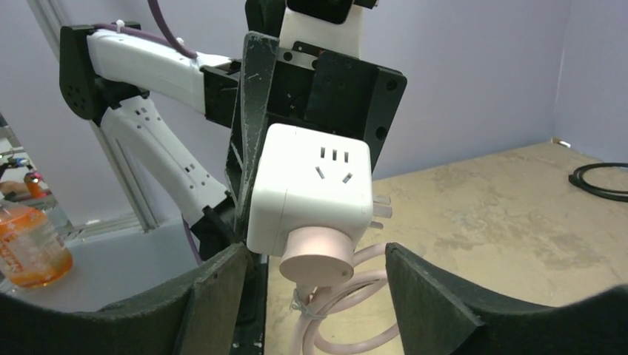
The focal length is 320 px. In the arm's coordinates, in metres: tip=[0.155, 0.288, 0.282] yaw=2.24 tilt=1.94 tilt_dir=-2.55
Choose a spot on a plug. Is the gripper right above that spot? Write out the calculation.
Plug: pixel (310, 217)
Going straight down, the gripper lands at: (315, 238)
Gap right in the picture ≈ -0.001 m
Gap up in the picture ≈ 0.006 m
Picture right, in the arm's axes = (cos(yaw), sin(yaw)) = (cos(2.24), sin(2.24)) = (-0.620, 0.784)
Picture up, in the arm's axes = (-sin(yaw), cos(yaw)) = (-0.784, -0.620)
Move = gap right · picture right + gap up · picture up = -0.001 · (-0.620, 0.784) + 0.006 · (-0.784, -0.620) = (-0.004, -0.005) m
Target = tip + move = (0.155, 0.288) + (-0.004, -0.005) = (0.151, 0.283) m
Length of the move = √((-0.004)² + (-0.005)²) = 0.006 m
Lined up (within 0.02 m)? 0.006 < 0.02, so yes
